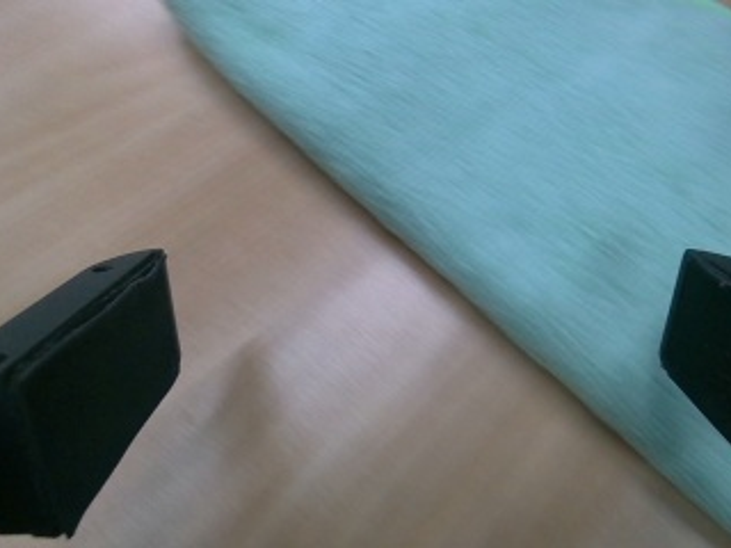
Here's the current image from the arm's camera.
the point at [341, 423] depth (from camera): 11.3 cm
the point at [458, 213] range from camera: 12.8 cm
farther from lens, the point at [387, 74] or the point at [727, 471]: The point at [387, 74]
